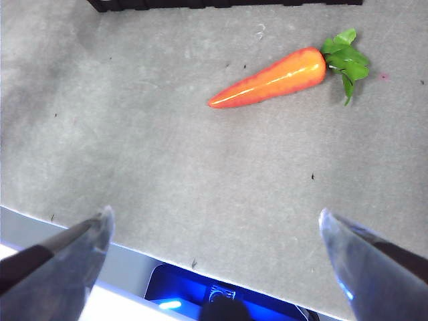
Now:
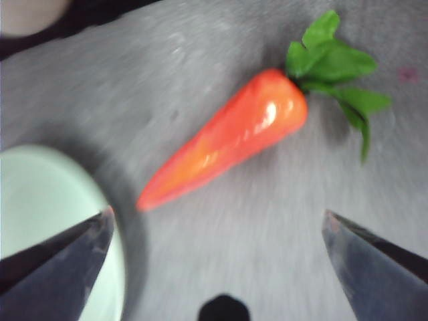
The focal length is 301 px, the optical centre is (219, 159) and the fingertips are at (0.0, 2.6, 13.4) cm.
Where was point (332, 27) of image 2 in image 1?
[351, 37]
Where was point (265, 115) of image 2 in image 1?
[302, 67]
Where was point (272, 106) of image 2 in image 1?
[308, 64]
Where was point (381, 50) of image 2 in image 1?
[374, 61]
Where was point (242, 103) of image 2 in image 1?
[291, 60]
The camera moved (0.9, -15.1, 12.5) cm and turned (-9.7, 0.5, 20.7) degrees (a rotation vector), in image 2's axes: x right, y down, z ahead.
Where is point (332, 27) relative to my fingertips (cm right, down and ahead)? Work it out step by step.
In image 1: (351, 37)
Lens distortion: small
Without the rotation = (351, 37) rotated by (9.7, -0.5, -20.7) degrees = (295, -70)
Parallax in y = -70 - 27 = -97 px
Pixels from centre = -70 - 159 = -229 px
Depth = (focal length * move down - pixels from centre * move ahead) / parallax = (301 * (-15.1) - (-229) * 12.5) / (-97) = (-4545.1 - (-2862.5)) / (-97) = -1682.6 / (-97) = 17.3 cm
Right of the camera = (x - centre x) * depth / focal length = (332 - 219) * 17.3 / 301 = 6.5 cm
Down from the camera = (y - centre y) * depth / focal length = (27 - 159) * 17.3 / 301 = -7.6 cm
Offset = (right, down, depth) - fingertips = (6.5, -7.6, 17.3) - (0.0, 2.6, 13.4) = (6.5, -10.2, 3.9) cm
Between the fingers? no
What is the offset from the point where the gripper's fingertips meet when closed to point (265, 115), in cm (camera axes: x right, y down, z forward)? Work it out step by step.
In image 1: (302, 67)
Lens distortion: small
Without the rotation = (302, 67) rotated by (9.7, -0.5, -20.7) degrees = (255, -17)
Parallax in y = -17 - 115 = -132 px
Pixels from centre = -17 - 159 = -176 px
Depth = (focal length * move down - pixels from centre * move ahead) / parallax = (301 * (-15.1) - (-176) * 12.5) / (-132) = (-4545.1 - (-2200)) / (-132) = -2345.1 / (-132) = 17.8 cm
Right of the camera = (x - centre x) * depth / focal length = (265 - 219) * 17.8 / 301 = 2.7 cm
Down from the camera = (y - centre y) * depth / focal length = (115 - 159) * 17.8 / 301 = -2.6 cm
Offset = (right, down, depth) - fingertips = (2.7, -2.6, 17.8) - (0.0, 2.6, 13.4) = (2.7, -5.2, 4.4) cm
Between the fingers? no
